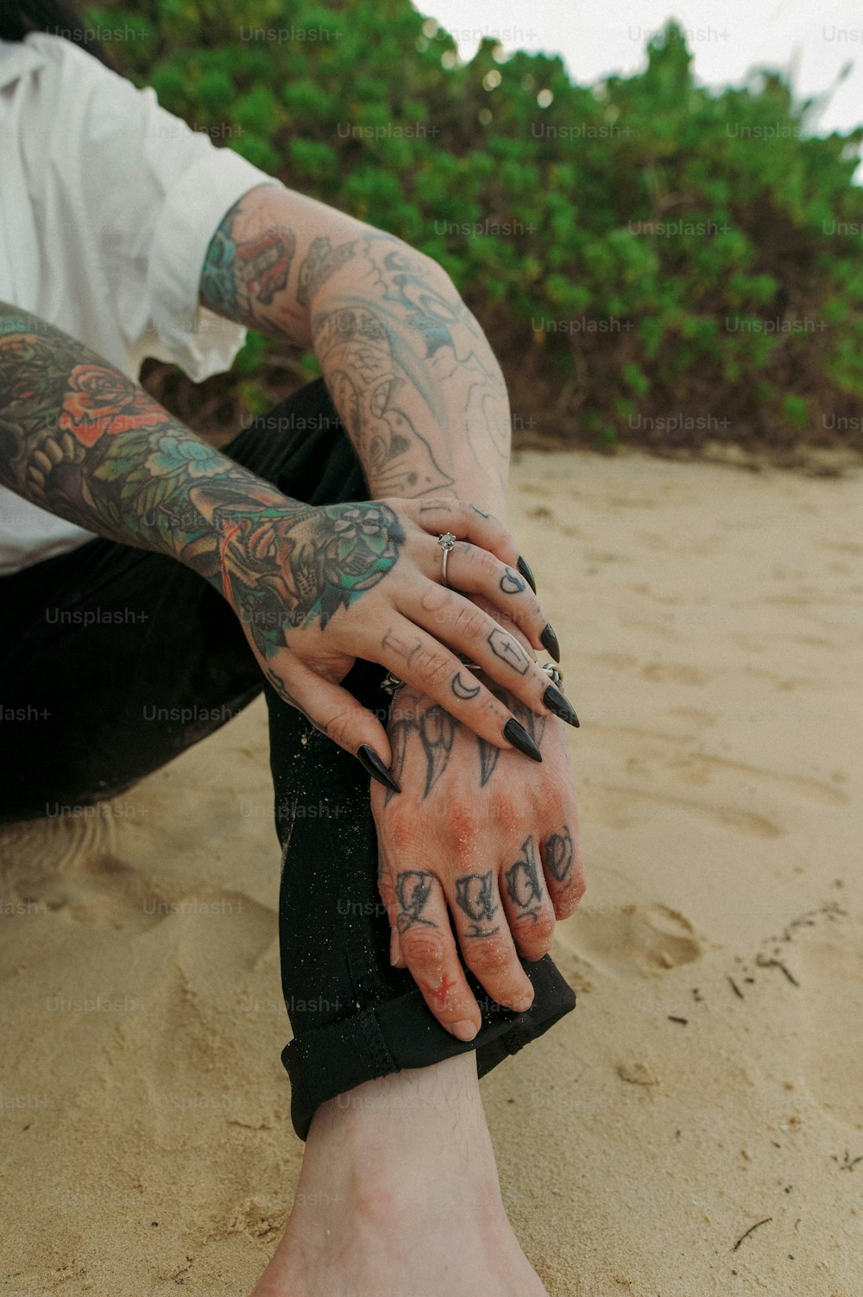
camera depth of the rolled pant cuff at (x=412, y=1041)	27 inches
